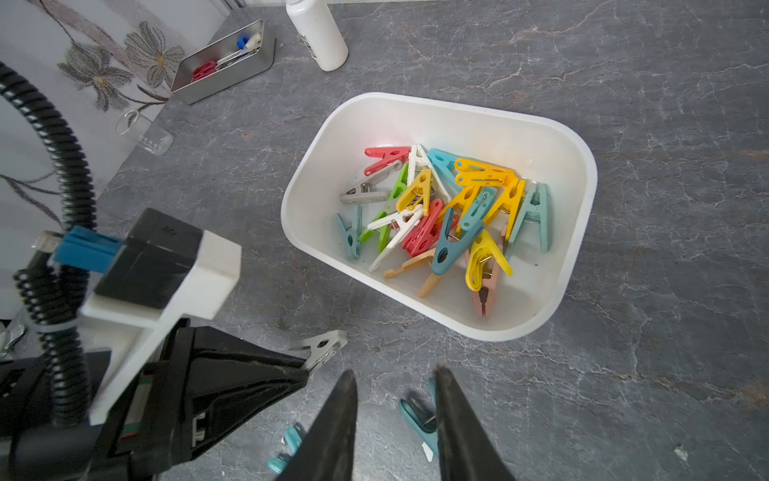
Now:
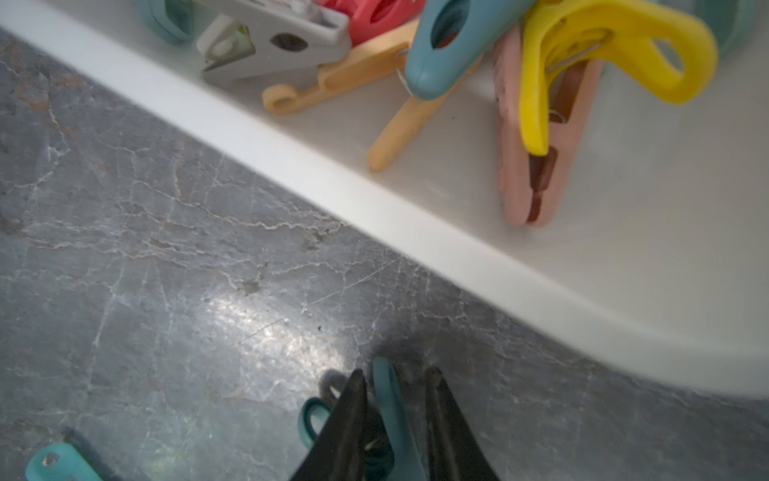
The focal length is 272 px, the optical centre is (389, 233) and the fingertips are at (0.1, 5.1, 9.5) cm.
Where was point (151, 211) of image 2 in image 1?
[339, 318]
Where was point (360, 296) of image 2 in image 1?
[422, 352]
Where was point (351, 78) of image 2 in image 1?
[413, 265]
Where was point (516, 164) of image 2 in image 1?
[474, 294]
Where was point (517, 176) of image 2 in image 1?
[475, 298]
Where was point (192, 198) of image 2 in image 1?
[354, 312]
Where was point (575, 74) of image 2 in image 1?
[490, 262]
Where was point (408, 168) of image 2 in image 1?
[436, 296]
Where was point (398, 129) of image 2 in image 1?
[429, 283]
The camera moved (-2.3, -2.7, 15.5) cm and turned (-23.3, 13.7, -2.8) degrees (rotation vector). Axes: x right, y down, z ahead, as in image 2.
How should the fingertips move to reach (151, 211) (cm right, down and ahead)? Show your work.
Match in image 1: (339, 318)
Lens distortion: small
With the camera's turn undone = (339, 318) rotated by (23.3, -13.7, 2.8) degrees = (268, 202)
Disparity in x = 268 - 151 = 117 px
Pixels from centre = 268 - 389 = -121 px
Depth = (focal length * move right - pixels from centre * move ahead) / disparity = (272 * (-2.3) - (-121) * 15.5) / 117 = (-625.6 - (-1875.5)) / 117 = 1249.9 / 117 = 10.7 cm
Right of the camera = (x - centre x) * depth / focal length = (151 - 389) * 10.7 / 272 = -9.4 cm
Down from the camera = (y - centre y) * depth / focal length = (211 - 233) * 10.7 / 272 = -0.9 cm
From the fingertips = (right, down, depth) - fingertips = (-9.4, -0.9, 10.7) - (0.1, 5.1, 9.5) = (-9.5, -6.0, 1.2) cm
Is that point where the fingertips would close? no
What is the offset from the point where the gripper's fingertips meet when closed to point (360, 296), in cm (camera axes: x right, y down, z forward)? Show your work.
Match in image 1: (422, 352)
Lens distortion: small, but non-square pixels can throw off triangulation
Depth by eye ~ 10.1 cm
Right of the camera = (x - centre x) * depth / focal length = (360 - 389) * 10.1 / 272 = -1.1 cm
Down from the camera = (y - centre y) * depth / focal length = (296 - 233) * 10.1 / 272 = 2.3 cm
From the fingertips = (right, down, depth) - fingertips = (-1.1, 2.3, 10.1) - (0.1, 5.1, 9.5) = (-1.2, -2.8, 0.6) cm
Is that point where the fingertips would close? no
